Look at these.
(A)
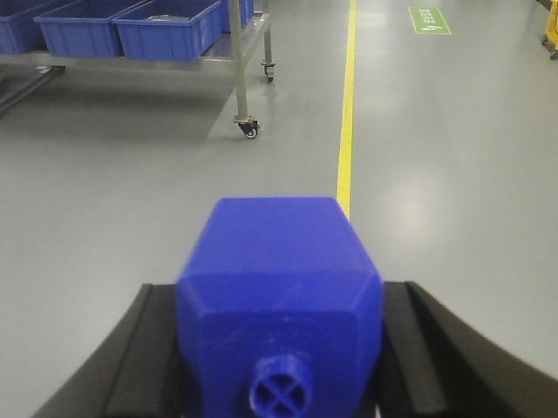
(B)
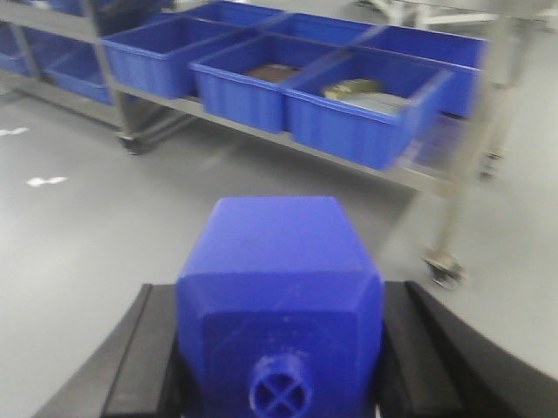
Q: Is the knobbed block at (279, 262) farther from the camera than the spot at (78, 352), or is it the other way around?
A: The spot at (78, 352)
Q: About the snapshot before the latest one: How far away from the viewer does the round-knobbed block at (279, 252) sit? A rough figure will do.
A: Around 10 centimeters
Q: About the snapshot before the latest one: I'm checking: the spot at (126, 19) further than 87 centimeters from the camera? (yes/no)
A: Yes
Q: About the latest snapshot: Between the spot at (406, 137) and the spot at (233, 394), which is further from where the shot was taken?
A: The spot at (406, 137)
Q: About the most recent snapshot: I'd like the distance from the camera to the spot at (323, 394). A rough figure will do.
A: Around 9 centimeters
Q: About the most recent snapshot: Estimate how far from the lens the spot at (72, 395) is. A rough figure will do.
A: Around 8 centimeters
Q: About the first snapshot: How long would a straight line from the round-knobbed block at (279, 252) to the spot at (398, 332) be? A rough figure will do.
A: Around 3 centimeters
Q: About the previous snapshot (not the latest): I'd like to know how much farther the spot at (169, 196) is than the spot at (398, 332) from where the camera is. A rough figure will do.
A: Around 171 centimeters
